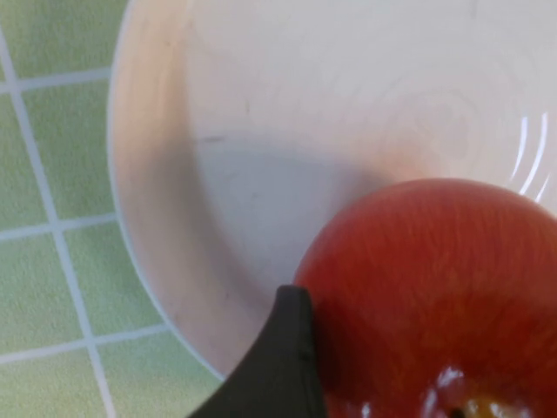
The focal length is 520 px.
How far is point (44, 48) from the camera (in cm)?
13.8
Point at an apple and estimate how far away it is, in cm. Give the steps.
Pixel: (434, 279)
Edges: (426, 181), (426, 397)
Size in pixels = 397 − 181 = 216 px
Real size ≈ 4.3 cm
Depth = focal length × real size / size in pixels = 520 × 4.3 / 216 = 10.4 cm
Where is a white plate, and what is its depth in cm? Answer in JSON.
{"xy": [304, 104], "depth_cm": 15.2}
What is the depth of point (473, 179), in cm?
16.9
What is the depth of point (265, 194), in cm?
15.8
